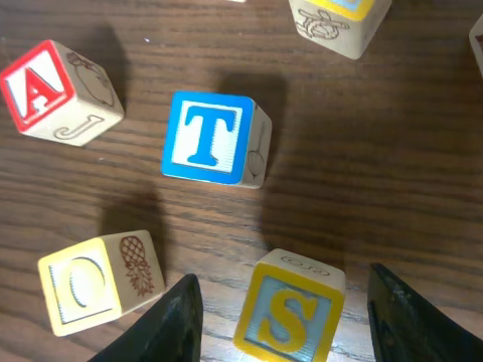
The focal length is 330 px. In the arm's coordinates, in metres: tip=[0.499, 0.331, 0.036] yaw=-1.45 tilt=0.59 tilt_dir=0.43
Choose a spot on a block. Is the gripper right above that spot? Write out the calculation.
Block: at (64, 107)
Going straight down, the gripper lands at: (280, 293)
Gap right in the picture ≈ -0.085 m
Gap up in the picture ≈ 0.066 m
Picture right, in the arm's axes = (cos(yaw), sin(yaw)) = (cos(-1.45), sin(-1.45)) = (0.121, -0.993)
Picture up, in the arm's axes = (-sin(yaw), cos(yaw)) = (0.993, 0.121)
Move = gap right · picture right + gap up · picture up = -0.085 · (0.121, -0.993) + 0.066 · (0.993, 0.121) = (0.055, 0.092) m
Target = tip + move = (0.499, 0.331) + (0.055, 0.092) = (0.554, 0.423) m
Distance to move = √(0.055² + 0.092²) = 0.107 m
Lined up (within 0.02 m)? 0.107 ≥ 0.02, so no
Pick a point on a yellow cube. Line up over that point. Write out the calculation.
Yellow cube: at (101, 277)
Going straight down, the gripper lands at: (280, 293)
Gap right in the picture ≈ -0.065 m
Gap up in the picture ≈ 0.002 m
Picture right, in the arm's axes = (cos(yaw), sin(yaw)) = (cos(-1.45), sin(-1.45)) = (0.121, -0.993)
Picture up, in the arm's axes = (-sin(yaw), cos(yaw)) = (0.993, 0.121)
Move = gap right · picture right + gap up · picture up = -0.065 · (0.121, -0.993) + 0.002 · (0.993, 0.121) = (-0.006, 0.065) m
Target = tip + move = (0.499, 0.331) + (-0.006, 0.065) = (0.493, 0.396) m
Distance to move = √((-0.006)² + 0.065²) = 0.065 m
Already lined up (within 0.02 m)? 0.065 ≥ 0.02, so no
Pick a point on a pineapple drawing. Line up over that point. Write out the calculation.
Pineapple drawing: at (132, 247)
Going straight down, the gripper lands at: (280, 293)
Gap right in the picture ≈ -0.063 m
Gap up in the picture ≈ 0.012 m
Picture right, in the arm's axes = (cos(yaw), sin(yaw)) = (cos(-1.45), sin(-1.45)) = (0.121, -0.993)
Picture up, in the arm's axes = (-sin(yaw), cos(yaw)) = (0.993, 0.121)
Move = gap right · picture right + gap up · picture up = -0.063 · (0.121, -0.993) + 0.012 · (0.993, 0.121) = (0.004, 0.064) m
Target = tip + move = (0.499, 0.331) + (0.004, 0.064) = (0.503, 0.395) m
Distance to move = √(0.004² + 0.064²) = 0.064 m
Already lined up (within 0.02 m)? 0.064 ≥ 0.02, so no
